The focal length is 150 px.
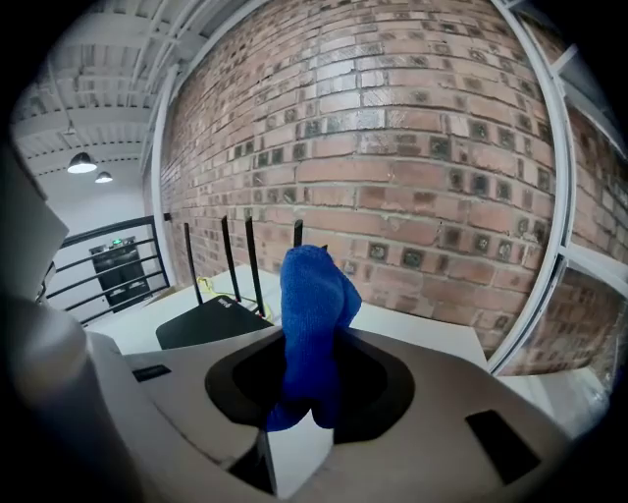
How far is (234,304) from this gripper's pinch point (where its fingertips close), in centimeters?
26.1

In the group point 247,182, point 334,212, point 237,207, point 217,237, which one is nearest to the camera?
point 334,212

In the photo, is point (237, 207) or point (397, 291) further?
point (237, 207)

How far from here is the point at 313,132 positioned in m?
0.332

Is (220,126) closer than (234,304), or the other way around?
(234,304)

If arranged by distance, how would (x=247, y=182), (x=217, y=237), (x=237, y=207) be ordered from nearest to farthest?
(x=247, y=182) < (x=237, y=207) < (x=217, y=237)

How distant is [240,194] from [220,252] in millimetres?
372

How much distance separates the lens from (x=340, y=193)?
0.347 meters

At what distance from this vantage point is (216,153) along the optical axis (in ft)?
1.820

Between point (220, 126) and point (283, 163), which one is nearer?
point (283, 163)

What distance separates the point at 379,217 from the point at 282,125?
1.308 ft

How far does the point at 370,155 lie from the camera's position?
28.9cm

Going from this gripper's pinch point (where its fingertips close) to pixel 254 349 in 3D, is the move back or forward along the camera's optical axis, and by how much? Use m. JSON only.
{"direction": "back", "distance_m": 0.039}

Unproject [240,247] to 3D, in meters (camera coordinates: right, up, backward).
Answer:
(-0.317, 0.018, -0.602)

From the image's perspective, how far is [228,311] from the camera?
0.270 meters

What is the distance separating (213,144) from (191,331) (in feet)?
2.643

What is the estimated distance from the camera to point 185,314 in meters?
0.240

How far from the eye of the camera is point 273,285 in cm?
46.4

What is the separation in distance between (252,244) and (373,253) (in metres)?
0.272

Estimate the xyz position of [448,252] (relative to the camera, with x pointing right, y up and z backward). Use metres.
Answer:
(0.297, -0.004, -0.260)

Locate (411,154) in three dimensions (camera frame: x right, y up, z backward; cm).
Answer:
(20.7, 20.5, -24.8)

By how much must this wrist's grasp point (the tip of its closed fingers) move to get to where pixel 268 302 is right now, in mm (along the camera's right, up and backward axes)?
(-118, -86, -276)

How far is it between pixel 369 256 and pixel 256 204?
411 mm

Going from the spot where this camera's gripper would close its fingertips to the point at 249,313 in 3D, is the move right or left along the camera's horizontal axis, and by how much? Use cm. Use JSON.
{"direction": "left", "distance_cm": 12.3}

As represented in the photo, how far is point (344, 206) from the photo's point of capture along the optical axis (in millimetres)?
351

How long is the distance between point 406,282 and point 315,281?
328 millimetres

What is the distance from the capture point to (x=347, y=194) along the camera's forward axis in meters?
0.339
